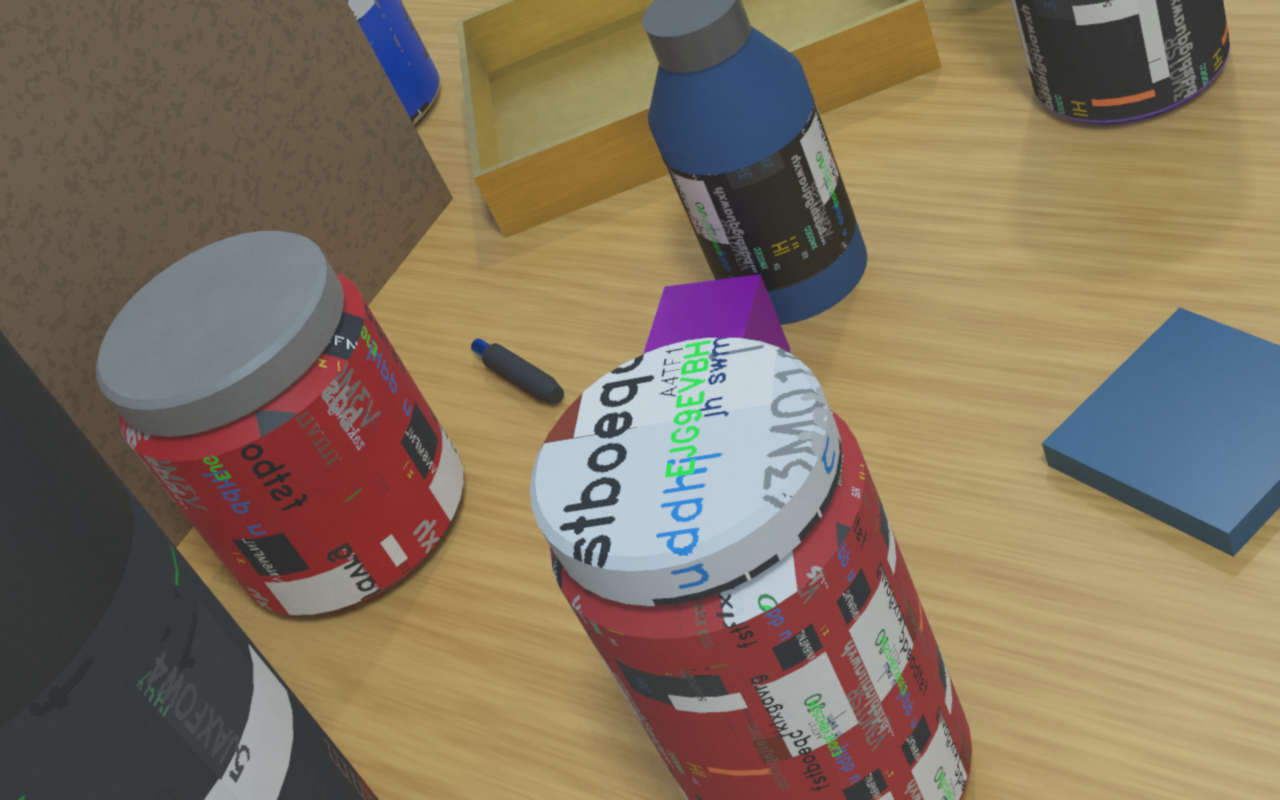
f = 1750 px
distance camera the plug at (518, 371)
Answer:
~23.1 inches
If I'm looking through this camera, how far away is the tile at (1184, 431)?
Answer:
~18.3 inches
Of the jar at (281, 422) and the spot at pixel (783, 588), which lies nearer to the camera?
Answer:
The spot at pixel (783, 588)
